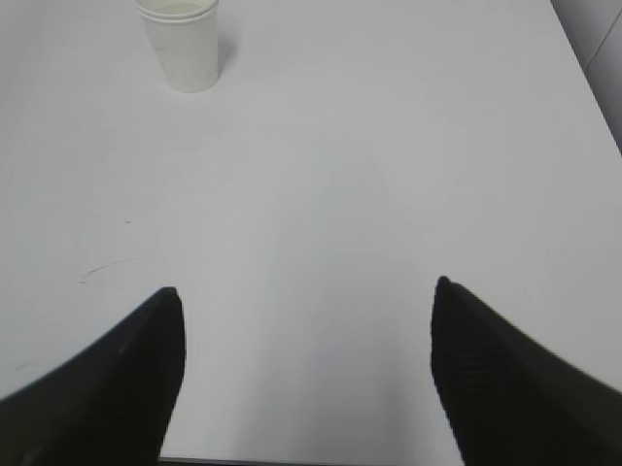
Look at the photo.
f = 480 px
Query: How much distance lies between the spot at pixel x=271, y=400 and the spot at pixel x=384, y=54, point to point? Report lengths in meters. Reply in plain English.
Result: That's roughly 0.388 metres.
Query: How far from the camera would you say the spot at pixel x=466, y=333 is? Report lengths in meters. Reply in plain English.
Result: It's roughly 0.102 metres from the lens.
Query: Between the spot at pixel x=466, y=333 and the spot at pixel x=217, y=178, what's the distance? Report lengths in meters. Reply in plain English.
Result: approx 0.336 metres
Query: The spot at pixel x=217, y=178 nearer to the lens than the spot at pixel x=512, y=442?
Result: No
